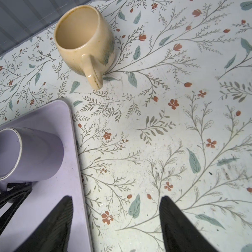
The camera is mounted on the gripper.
[request] Would lining up on the pale lilac ceramic mug near <26, 153> mean heading right? Reply YES or NO.
[reply] NO
[request] The pale lilac ceramic mug near <26, 153> — how far ahead of the fingertips along the approach axis? Measure in centimeters. Leave out the unit.
[reply] 10.9
